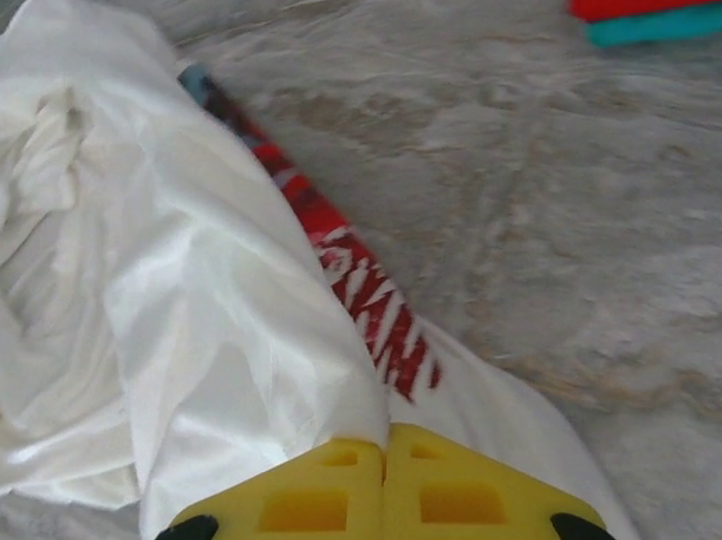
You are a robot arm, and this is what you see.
The spot at (237, 25) lies at roughly 413 mm from the camera.
A straight line from the spot at (237, 25) to the folded teal shirt near (689, 22) would be 308 mm long.
The camera depth at the folded teal shirt near (689, 22) is 282 mm.
Between the spot at (313, 197) and the spot at (200, 470), the more distant from the lens is the spot at (313, 197).
Along the camera's viewing axis, the spot at (359, 90) is 360 mm out.
The distance from the camera to the spot at (234, 72) comes out to 399 mm.
Between the spot at (638, 164) and the spot at (0, 205), the more distant from the lens is the spot at (0, 205).
